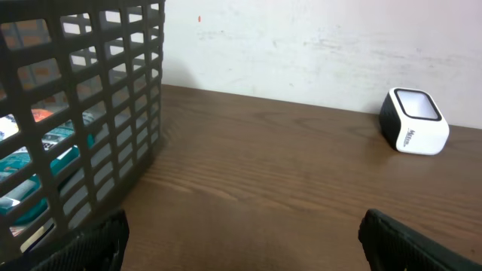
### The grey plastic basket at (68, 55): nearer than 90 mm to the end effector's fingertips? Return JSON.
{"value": false}

